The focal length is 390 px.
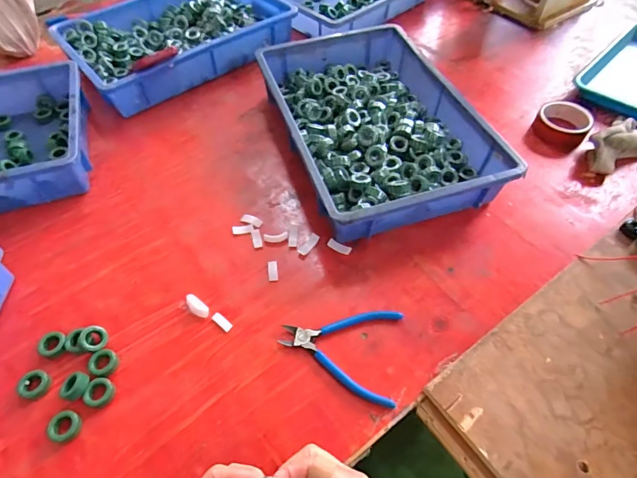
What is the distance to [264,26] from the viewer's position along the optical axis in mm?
793

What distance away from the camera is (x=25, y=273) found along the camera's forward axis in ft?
1.740

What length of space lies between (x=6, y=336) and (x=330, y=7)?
3.007 feet

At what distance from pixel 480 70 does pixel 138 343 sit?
804mm

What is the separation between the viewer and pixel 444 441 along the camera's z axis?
422 millimetres

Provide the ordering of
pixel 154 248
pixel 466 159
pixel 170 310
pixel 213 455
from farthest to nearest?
1. pixel 466 159
2. pixel 154 248
3. pixel 170 310
4. pixel 213 455

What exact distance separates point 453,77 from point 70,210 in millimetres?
733

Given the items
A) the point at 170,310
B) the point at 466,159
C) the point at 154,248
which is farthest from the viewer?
the point at 466,159

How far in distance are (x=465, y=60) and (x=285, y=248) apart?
604 millimetres

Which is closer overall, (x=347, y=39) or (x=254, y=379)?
(x=254, y=379)

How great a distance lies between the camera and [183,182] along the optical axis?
24.71 inches

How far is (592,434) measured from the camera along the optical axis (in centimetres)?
40.5

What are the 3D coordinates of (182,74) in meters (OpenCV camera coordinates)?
(-0.255, -0.309, 0.735)

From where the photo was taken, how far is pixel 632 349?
1.480 feet

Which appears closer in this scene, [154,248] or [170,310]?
[170,310]

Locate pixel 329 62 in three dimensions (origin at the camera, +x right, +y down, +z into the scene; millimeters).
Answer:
(22, -349, 779)

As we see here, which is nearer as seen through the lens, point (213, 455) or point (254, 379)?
point (213, 455)

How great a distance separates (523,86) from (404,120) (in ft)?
1.084

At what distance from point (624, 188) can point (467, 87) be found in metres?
0.326

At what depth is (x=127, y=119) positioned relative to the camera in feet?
2.396

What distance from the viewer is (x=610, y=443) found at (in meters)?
0.399

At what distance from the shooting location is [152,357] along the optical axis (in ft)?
1.501

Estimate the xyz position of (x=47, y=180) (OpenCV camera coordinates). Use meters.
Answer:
(-0.396, -0.086, 0.569)
